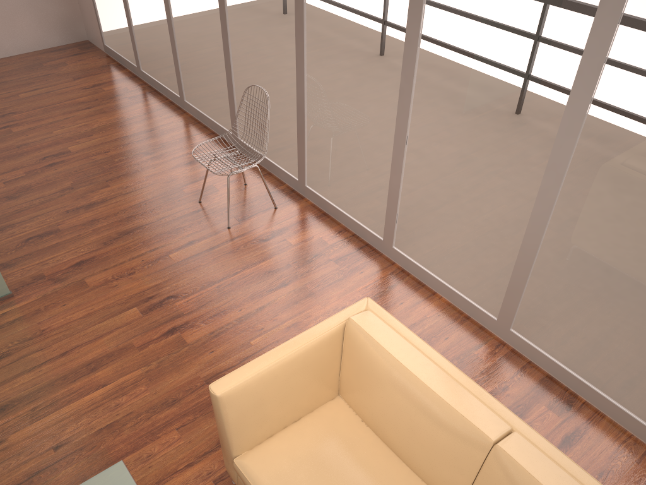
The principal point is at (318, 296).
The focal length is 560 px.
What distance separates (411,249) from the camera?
380 cm

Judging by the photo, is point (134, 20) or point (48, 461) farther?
point (134, 20)

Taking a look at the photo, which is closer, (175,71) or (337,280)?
(337,280)

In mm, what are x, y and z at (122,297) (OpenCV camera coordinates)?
(-1316, 7, 3721)

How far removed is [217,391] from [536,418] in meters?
1.84

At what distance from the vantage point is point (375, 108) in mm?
3499

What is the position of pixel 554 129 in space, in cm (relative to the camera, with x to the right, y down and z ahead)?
(110, -78, 259)

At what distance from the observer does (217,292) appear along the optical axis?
12.4ft

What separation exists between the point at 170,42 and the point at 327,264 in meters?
3.01

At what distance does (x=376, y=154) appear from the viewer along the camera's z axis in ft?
12.1

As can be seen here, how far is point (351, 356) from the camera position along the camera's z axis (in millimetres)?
2474

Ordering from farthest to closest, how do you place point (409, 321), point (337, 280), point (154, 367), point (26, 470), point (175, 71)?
point (175, 71), point (337, 280), point (409, 321), point (154, 367), point (26, 470)

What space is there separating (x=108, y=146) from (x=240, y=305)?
2.58 meters

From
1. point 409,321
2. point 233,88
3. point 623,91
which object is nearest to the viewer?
point 623,91

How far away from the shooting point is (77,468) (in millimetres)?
2802

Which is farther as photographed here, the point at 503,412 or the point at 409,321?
the point at 409,321

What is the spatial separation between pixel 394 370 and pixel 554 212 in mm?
1243

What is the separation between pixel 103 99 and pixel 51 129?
773 millimetres

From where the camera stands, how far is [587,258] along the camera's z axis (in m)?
2.74

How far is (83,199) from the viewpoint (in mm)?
4579

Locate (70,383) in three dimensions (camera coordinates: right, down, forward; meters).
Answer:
(-1.42, 0.50, 3.19)

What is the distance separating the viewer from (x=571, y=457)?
2.88 m

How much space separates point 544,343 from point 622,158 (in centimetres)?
118
